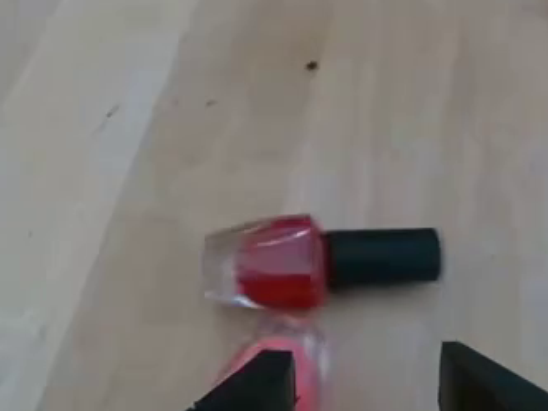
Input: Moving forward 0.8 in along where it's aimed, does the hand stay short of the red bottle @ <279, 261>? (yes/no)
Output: Yes.
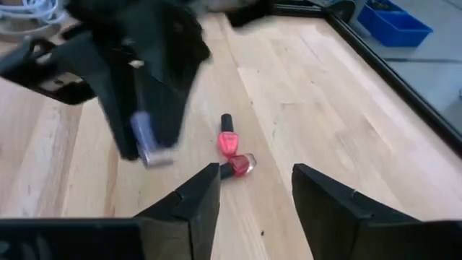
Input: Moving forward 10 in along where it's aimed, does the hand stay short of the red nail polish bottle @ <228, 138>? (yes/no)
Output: No.
